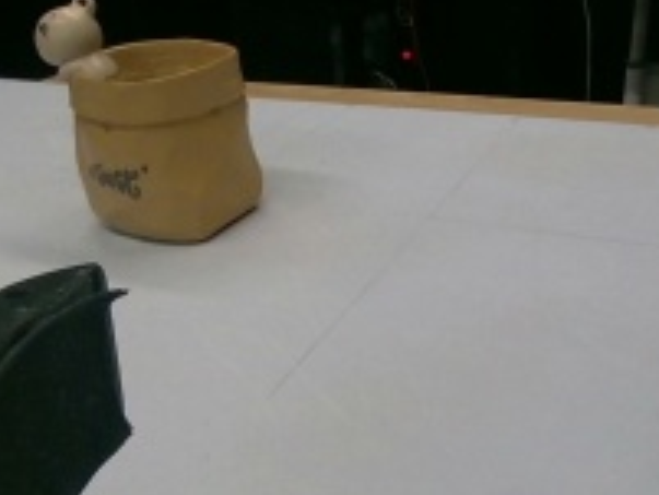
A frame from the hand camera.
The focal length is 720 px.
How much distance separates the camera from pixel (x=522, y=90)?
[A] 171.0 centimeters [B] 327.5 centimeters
[A] 171.0 centimeters
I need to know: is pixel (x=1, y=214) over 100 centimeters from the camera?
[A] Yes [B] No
[B] No
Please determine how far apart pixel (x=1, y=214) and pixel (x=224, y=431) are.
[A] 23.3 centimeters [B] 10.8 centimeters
[A] 23.3 centimeters
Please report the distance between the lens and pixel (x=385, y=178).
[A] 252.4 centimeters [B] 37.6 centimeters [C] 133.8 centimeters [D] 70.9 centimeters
[B] 37.6 centimeters
